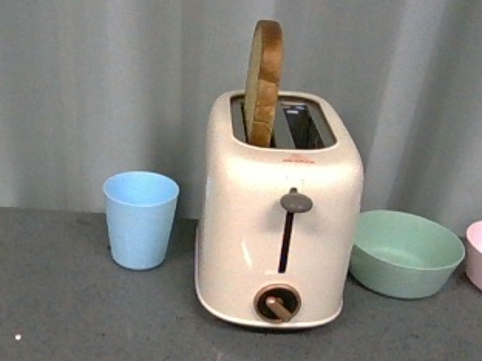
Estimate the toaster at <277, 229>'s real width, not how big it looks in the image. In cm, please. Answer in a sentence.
The toaster at <277, 229> has a width of 12.8 centimeters.
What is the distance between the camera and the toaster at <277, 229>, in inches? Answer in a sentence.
The toaster at <277, 229> appears at a camera distance of 19.4 inches.
